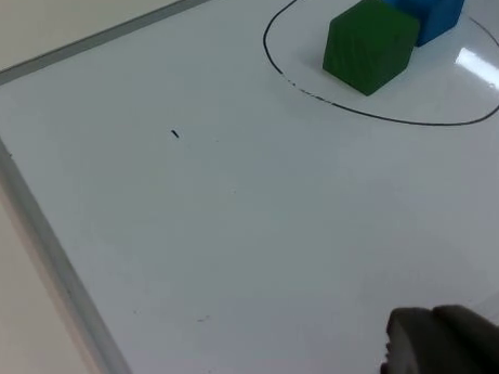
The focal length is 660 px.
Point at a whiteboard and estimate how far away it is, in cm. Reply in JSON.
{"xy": [245, 224], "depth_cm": 46.6}
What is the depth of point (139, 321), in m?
0.422
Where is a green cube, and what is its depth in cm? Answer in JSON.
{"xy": [372, 39], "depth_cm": 50.9}
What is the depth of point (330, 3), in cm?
62.7
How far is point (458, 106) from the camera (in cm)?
52.8
